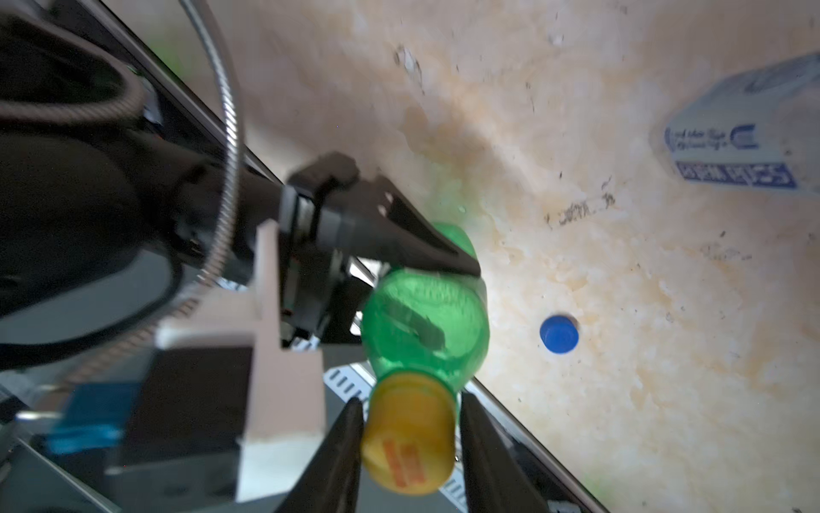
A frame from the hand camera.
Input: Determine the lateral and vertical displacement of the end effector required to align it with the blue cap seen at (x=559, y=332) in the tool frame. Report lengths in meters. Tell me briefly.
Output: Move 0.136m right and 0.096m down.
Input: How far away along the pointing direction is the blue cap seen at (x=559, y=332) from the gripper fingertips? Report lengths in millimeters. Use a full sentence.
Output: Only counting the approach direction, the blue cap seen at (x=559, y=332) is forward of the fingertip plane by 149mm.
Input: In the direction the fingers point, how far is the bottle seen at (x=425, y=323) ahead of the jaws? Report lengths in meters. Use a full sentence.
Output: To be level with the bottle seen at (x=425, y=323), the gripper must still advance 0.037m.
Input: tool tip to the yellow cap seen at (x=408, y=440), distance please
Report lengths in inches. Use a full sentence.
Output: The separation between the fingertips and the yellow cap seen at (x=408, y=440) measures 0.6in.
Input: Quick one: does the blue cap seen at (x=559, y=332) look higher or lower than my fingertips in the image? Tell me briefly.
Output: In the image, the blue cap seen at (x=559, y=332) appears higher than the fingertips.
